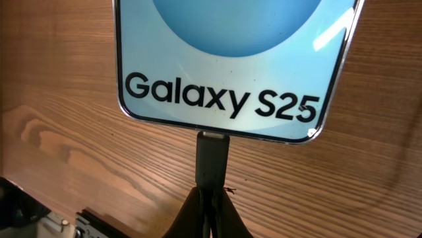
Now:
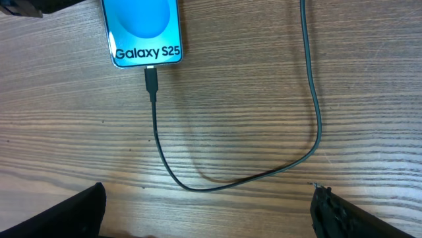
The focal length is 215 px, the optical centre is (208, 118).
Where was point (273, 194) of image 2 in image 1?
out of view
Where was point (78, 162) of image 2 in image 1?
[164, 175]
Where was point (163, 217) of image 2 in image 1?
out of view
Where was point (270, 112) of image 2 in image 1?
[396, 198]
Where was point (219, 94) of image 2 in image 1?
[340, 161]
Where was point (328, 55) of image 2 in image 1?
out of view
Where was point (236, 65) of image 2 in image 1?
[370, 139]
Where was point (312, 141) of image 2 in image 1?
out of view
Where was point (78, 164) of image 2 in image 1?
[163, 176]
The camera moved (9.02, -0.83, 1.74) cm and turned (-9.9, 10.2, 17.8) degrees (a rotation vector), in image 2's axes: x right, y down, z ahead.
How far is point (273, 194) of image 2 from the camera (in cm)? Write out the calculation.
In image 1: out of view, so can't triangulate
Depth ≈ 26.3 cm
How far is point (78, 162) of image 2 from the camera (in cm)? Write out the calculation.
In image 1: (164, 175)
Lens distortion: small
With the camera's turn undone = (164, 175) rotated by (9.9, -10.2, -17.8) degrees = (140, 155)
Shift in x = 140 − 78 = 62 px
Pixels from centre = 140 − 208 = -68 px
Depth = (focal length × move right − pixels from centre × move ahead) / shift = (215 × 9.02 − (-68) × 1.74) / 62 = (1939.3 − (-118.32)) / 62 = 2057.62 / 62 = 33.2 cm
